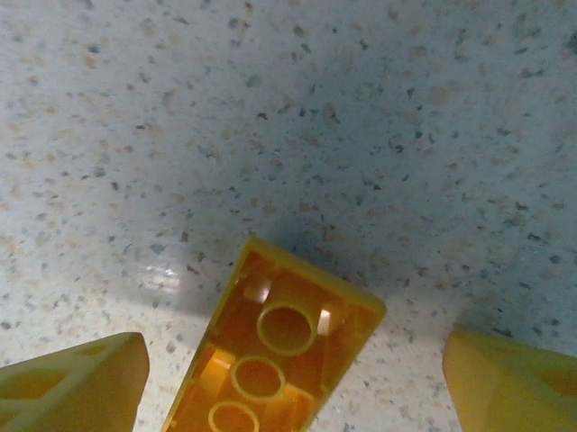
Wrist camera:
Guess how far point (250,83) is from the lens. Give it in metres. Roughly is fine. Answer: I'd estimate 0.08 metres.
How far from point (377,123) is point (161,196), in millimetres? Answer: 60 millimetres or so.
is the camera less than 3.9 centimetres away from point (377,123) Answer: no
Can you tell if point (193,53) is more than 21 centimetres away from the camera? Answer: no
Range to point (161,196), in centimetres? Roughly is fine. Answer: 10 centimetres or so.
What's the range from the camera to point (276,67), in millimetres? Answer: 82 millimetres from the camera.
